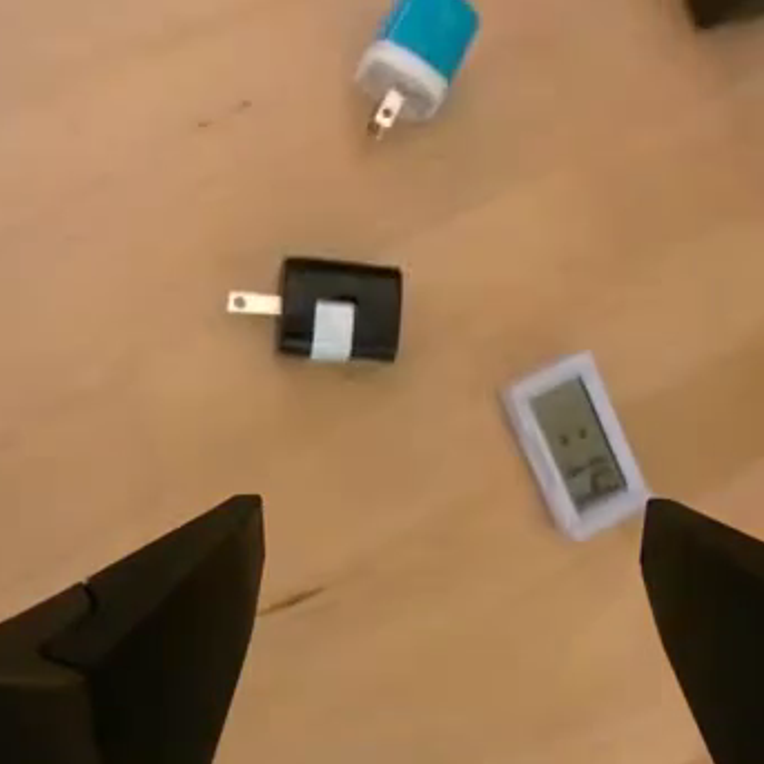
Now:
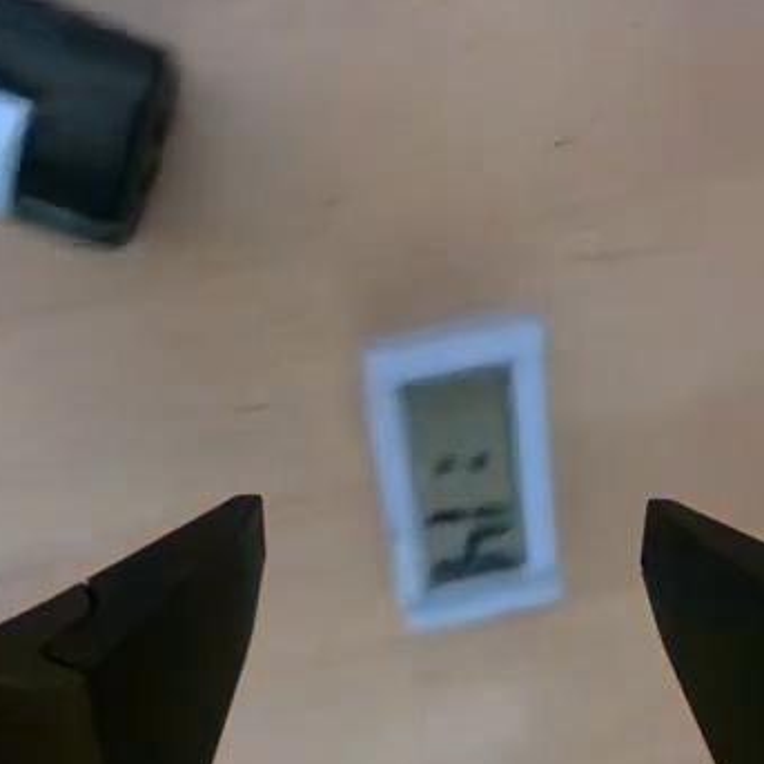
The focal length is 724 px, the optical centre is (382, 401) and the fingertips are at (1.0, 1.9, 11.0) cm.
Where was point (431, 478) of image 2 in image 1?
[561, 448]
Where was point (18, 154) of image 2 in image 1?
[352, 332]
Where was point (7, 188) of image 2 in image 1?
[349, 349]
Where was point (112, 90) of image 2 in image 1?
[387, 291]
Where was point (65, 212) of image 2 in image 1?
[372, 355]
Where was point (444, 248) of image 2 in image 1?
[529, 325]
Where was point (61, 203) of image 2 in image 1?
[370, 351]
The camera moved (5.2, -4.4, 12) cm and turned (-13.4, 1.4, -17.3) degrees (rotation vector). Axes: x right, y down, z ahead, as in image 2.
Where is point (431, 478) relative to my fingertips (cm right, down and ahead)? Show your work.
Match in image 1: (561, 448)
Lens distortion: small
Without the rotation = (561, 448) rotated by (13.4, -1.4, 17.3) degrees = (547, 329)
Disparity in y = 329 - 478 = -149 px
Pixels from centre = 329 - 401 = -72 px
Depth = (focal length * move down - pixels from centre * move ahead) / disparity = (724 * (-4.4) - (-72) * 12) / (-149) = (-3185.6 - (-864)) / (-149) = -2321.6 / (-149) = 15.6 cm
Right of the camera = (x - centre x) * depth / focal length = (431 - 382) * 15.6 / 724 = 1.1 cm
Down from the camera = (y - centre y) * depth / focal length = (478 - 401) * 15.6 / 724 = 1.7 cm
From the fingertips = (right, down, depth) - fingertips = (1.1, 1.7, 15.6) - (1.0, 1.9, 11.0) = (0.1, -0.2, 4.6) cm
Would closing now pinch that exact spot? no
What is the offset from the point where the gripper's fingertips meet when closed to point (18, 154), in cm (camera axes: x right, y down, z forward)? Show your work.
Match in image 1: (352, 332)
Lens distortion: small
Without the rotation = (352, 332) rotated by (13.4, -1.4, 17.3) degrees = (382, 147)
Disparity in x = 382 - 18 = 364 px
Pixels from centre = 382 - 382 = 0 px
Depth = (focal length * move right - pixels from centre * move ahead) / disparity = (724 * 5.2 - 0 * 12) / 364 = (3764.8 - 0) / 364 = 3764.8 / 364 = 10.3 cm
Right of the camera = (x - centre x) * depth / focal length = (18 - 382) * 10.3 / 724 = -5.2 cm
Down from the camera = (y - centre y) * depth / focal length = (154 - 401) * 10.3 / 724 = -3.5 cm
From the fingertips = (right, down, depth) - fingertips = (-5.2, -3.5, 10.3) - (1.0, 1.9, 11.0) = (-6.2, -5.4, -0.7) cm
Would closing now pinch that exact spot? no
